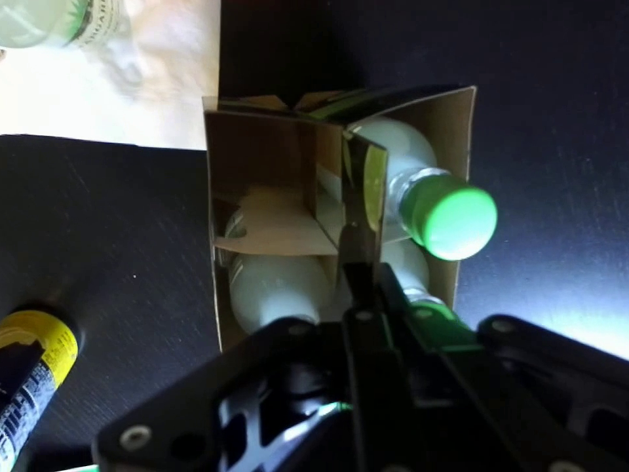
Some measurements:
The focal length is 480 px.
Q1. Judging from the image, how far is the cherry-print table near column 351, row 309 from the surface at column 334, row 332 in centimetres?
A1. Not visible

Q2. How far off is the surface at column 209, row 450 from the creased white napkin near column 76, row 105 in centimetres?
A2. 25.9

